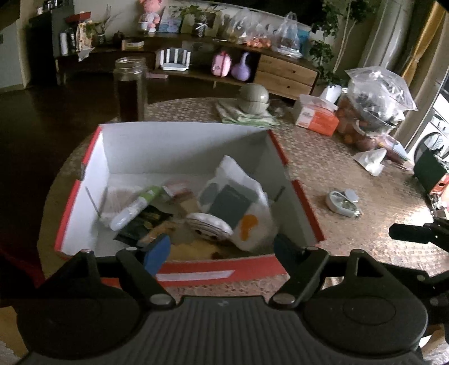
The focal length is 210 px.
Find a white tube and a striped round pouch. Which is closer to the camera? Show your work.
White tube: pixel (131, 210), depth ≈ 26.4 cm
Striped round pouch: pixel (209, 227), depth ≈ 22.9 cm
Depths: 22.9 < 26.4
Closer: striped round pouch
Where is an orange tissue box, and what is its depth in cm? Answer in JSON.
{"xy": [317, 115], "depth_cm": 55.2}
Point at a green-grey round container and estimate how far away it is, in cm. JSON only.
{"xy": [254, 98], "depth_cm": 51.6}
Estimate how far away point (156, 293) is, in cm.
6.1
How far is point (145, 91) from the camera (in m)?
0.362
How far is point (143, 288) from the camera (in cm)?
6.3
